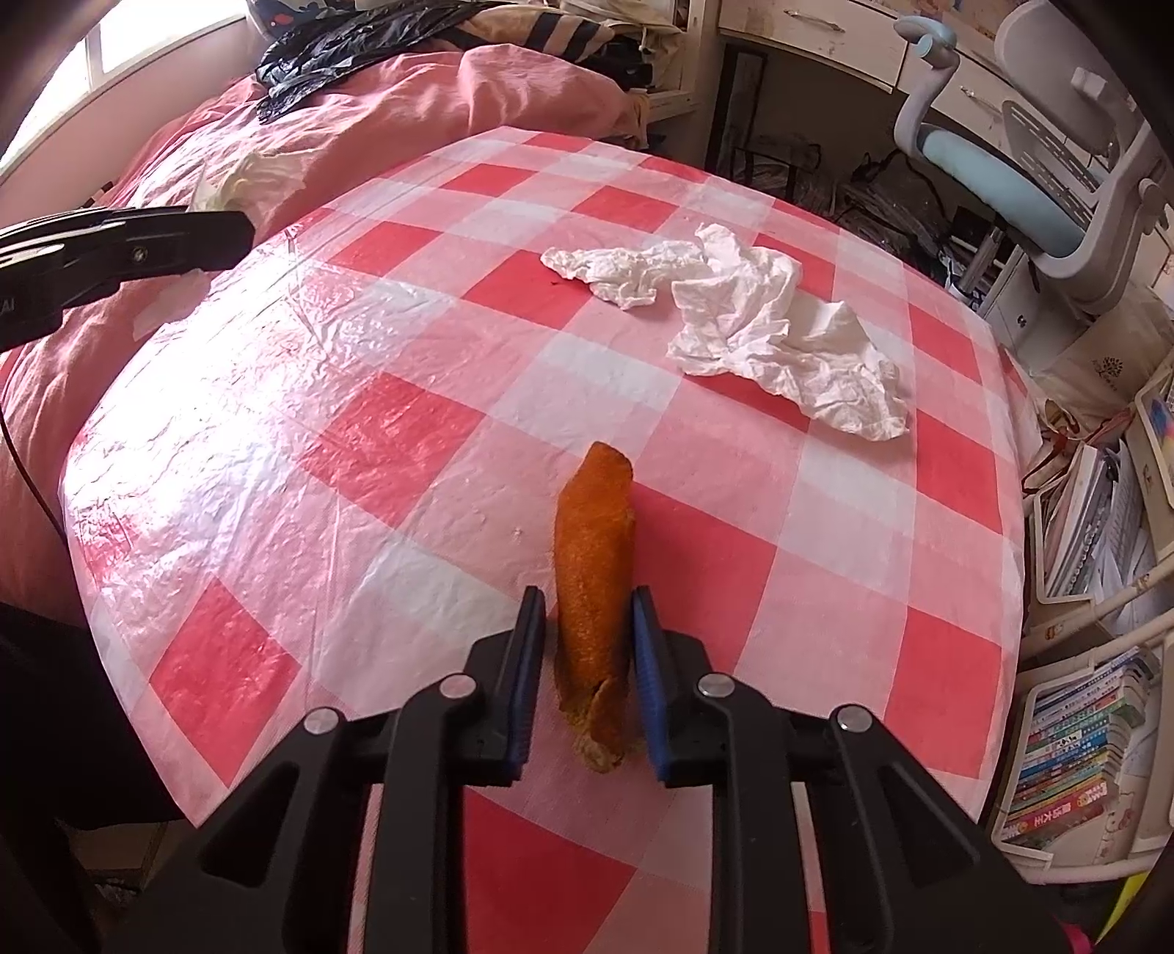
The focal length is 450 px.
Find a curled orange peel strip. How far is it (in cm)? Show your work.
Pixel: (594, 580)
Edges: (556, 607), (629, 607)
Apparent size = 629 − 556 = 73 px
True size ≈ 1.8 cm
Distance from the camera = focal length × true size / apparent size = 450 × 1.8 / 73 = 11.1 cm
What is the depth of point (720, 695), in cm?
7.5
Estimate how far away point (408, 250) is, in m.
0.219
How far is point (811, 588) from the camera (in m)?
0.132
